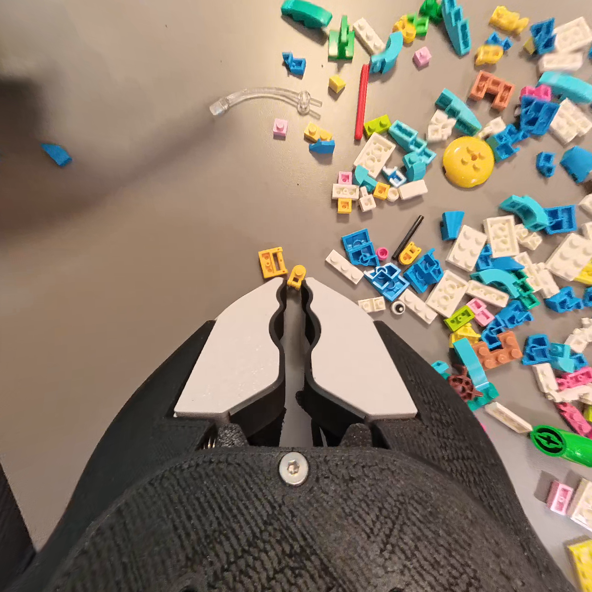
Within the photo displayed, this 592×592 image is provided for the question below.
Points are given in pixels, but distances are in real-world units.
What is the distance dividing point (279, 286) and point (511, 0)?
24.7 cm

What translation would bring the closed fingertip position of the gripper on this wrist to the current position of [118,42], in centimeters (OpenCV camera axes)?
(-11.2, -15.0, 1.3)

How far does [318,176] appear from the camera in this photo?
0.511 ft

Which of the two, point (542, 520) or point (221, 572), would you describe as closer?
point (221, 572)

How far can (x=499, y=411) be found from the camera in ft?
0.480

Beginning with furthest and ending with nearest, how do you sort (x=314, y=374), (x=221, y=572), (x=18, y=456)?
(x=18, y=456) > (x=314, y=374) > (x=221, y=572)

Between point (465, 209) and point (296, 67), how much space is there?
0.452ft

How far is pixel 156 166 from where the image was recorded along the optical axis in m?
0.154

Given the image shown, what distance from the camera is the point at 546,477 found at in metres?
0.149

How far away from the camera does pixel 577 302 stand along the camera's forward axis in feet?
0.498

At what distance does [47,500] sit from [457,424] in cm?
21.5

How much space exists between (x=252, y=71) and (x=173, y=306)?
15.7 centimetres

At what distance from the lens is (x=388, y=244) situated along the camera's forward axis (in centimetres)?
15.5

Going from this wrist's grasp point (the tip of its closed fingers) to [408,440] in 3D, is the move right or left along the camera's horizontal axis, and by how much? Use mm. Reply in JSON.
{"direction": "right", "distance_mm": 26}

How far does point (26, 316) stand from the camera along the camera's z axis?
147 mm

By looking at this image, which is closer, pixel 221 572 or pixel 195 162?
pixel 221 572

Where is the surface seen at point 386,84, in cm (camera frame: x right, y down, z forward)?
(5.8, -13.6, 16.0)

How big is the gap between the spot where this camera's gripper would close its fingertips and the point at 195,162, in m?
0.097

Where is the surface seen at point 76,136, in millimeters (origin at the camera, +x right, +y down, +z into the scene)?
(-136, -98, 153)

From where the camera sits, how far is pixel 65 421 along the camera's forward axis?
0.144 meters

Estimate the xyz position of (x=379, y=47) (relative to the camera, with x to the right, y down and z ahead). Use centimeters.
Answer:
(5.3, -15.7, 15.7)

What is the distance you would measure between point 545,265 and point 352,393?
168 millimetres

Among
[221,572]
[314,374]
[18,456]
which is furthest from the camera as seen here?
[18,456]

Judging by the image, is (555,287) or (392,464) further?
(555,287)

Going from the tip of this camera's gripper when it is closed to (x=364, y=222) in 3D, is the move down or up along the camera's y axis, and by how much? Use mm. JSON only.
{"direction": "up", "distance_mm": 36}

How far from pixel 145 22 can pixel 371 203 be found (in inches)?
7.24

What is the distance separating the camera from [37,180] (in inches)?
5.95
